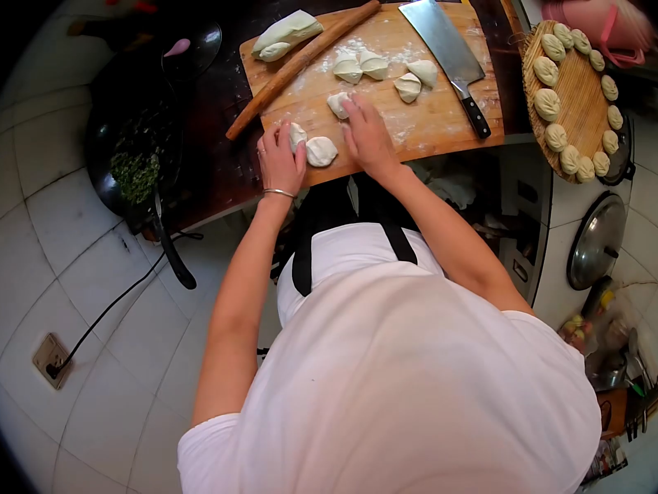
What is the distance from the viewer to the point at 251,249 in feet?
1.209

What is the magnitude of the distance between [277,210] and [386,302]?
255 millimetres

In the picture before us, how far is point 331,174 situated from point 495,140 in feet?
1.212

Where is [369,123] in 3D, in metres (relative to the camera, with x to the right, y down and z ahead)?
(0.060, -0.191, 0.353)

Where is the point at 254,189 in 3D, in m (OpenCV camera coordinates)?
(-0.168, -0.130, 0.543)

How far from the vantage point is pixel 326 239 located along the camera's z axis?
1.346ft

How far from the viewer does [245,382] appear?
22.6 cm

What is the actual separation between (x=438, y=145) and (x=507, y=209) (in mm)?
665

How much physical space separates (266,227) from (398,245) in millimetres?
206

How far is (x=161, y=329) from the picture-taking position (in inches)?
27.26

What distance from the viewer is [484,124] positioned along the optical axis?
38.8 centimetres

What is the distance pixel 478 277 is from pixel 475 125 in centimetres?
31.6

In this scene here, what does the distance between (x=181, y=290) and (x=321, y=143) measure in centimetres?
65.7

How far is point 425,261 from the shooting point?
0.355 meters

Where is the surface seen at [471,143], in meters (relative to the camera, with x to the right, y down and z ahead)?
(0.292, -0.222, 0.435)

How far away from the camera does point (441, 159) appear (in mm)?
1144

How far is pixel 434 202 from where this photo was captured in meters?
0.357

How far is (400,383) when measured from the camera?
0.153 meters
